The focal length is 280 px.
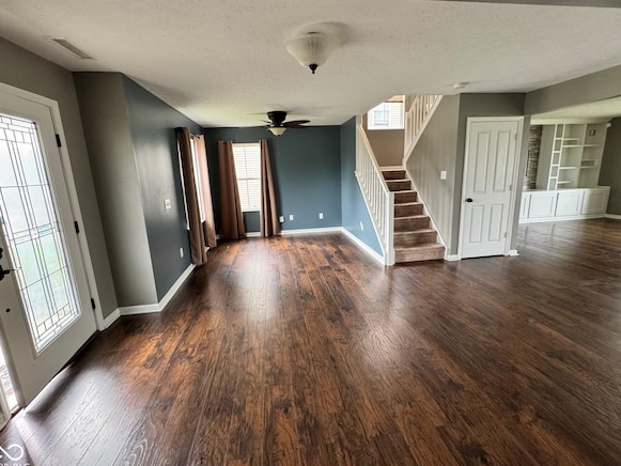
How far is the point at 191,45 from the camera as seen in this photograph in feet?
6.37

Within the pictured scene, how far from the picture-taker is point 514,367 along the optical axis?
6.73ft

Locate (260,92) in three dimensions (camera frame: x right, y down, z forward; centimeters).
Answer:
(-59, -165, 325)

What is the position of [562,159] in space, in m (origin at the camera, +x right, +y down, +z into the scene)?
(6.24, -1.82, 6.94)

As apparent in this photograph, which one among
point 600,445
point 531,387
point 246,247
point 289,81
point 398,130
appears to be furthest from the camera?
point 398,130

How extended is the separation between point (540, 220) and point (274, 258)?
652cm

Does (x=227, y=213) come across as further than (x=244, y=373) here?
Yes

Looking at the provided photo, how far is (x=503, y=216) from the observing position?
168 inches

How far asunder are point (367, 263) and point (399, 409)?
2708 millimetres

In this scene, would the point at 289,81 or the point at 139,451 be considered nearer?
the point at 139,451

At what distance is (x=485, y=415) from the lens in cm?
167

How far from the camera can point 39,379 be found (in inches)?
76.0

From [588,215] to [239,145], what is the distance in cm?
865

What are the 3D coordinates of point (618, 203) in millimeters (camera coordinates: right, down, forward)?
(7520, -727, 6898)

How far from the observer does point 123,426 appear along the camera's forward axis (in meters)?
1.67

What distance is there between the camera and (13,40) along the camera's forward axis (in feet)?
5.88

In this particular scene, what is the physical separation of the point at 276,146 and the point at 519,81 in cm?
429

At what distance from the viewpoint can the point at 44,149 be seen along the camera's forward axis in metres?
2.11

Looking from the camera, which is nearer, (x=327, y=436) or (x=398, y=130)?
(x=327, y=436)

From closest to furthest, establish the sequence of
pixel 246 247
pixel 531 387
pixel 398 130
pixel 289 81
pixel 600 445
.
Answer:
pixel 600 445 < pixel 531 387 < pixel 289 81 < pixel 246 247 < pixel 398 130

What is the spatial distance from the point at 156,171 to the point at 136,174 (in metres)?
0.50

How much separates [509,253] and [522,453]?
12.2 ft

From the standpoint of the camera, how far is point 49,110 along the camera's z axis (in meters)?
2.18
